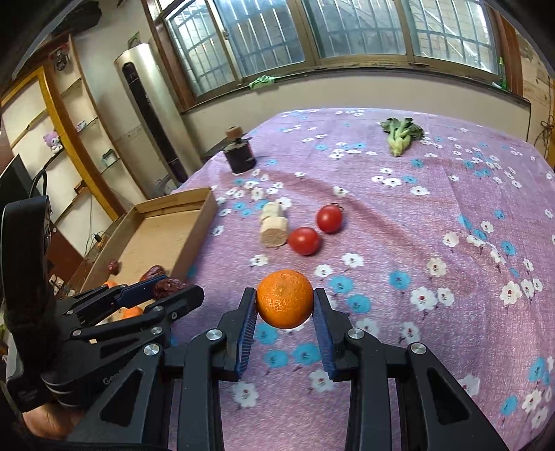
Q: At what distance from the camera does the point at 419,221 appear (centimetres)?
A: 20.9
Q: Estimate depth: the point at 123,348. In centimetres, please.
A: 7.7
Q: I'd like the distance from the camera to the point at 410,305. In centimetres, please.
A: 15.6
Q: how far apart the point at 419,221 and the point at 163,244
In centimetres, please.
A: 36.2
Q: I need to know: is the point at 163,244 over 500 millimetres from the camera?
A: nope
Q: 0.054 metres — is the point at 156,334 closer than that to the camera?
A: nope
